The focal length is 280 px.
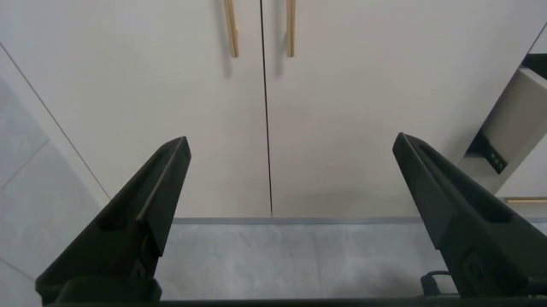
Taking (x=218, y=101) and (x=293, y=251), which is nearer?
(x=218, y=101)

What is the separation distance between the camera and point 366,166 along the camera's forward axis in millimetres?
527

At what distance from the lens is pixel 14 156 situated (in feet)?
1.458

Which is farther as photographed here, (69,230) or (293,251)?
(293,251)

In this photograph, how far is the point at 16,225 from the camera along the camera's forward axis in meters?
0.446

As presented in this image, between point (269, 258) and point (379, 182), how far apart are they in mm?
323

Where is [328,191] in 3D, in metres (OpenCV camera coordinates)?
(0.113, 0.071, 0.574)

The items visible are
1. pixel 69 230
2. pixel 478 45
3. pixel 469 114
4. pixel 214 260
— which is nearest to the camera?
pixel 478 45

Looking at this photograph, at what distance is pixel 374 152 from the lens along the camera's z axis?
0.502 metres

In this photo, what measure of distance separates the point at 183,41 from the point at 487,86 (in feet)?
1.454

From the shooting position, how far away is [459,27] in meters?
0.356

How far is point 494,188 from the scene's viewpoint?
57.1cm

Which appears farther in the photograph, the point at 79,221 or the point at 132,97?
the point at 79,221

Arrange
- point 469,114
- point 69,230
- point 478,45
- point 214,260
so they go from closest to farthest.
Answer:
1. point 478,45
2. point 469,114
3. point 69,230
4. point 214,260

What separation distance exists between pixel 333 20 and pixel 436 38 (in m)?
0.141

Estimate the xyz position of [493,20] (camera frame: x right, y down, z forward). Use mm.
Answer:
(278, -172, 352)

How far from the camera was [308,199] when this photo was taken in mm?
590

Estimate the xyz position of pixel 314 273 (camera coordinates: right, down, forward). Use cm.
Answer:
(9.8, 27.6, 66.0)

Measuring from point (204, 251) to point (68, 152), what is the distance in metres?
0.370

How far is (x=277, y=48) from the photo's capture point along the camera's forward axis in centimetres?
37.1

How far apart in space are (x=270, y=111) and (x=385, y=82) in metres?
0.175

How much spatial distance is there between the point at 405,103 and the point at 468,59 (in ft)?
0.318

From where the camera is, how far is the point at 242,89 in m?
0.412
